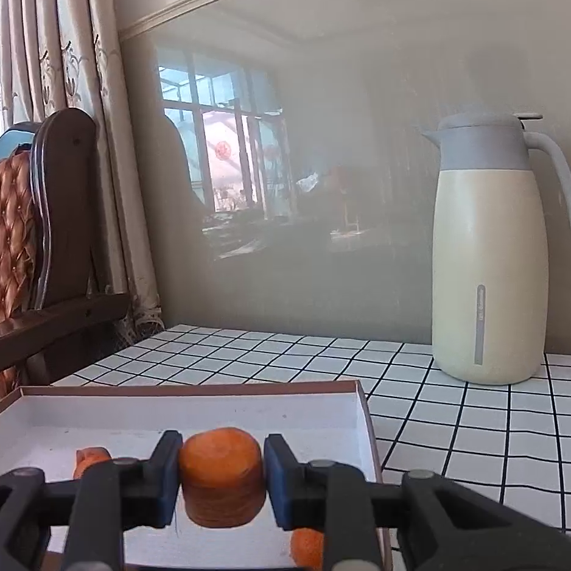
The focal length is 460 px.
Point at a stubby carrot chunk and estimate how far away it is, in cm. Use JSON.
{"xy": [221, 484], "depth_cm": 11.7}
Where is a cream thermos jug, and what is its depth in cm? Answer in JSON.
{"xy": [489, 264], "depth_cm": 37.7}
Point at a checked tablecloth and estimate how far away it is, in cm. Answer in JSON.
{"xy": [509, 422], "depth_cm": 34.0}
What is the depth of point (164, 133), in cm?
71.9
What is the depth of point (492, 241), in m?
0.37
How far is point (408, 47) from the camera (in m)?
0.46
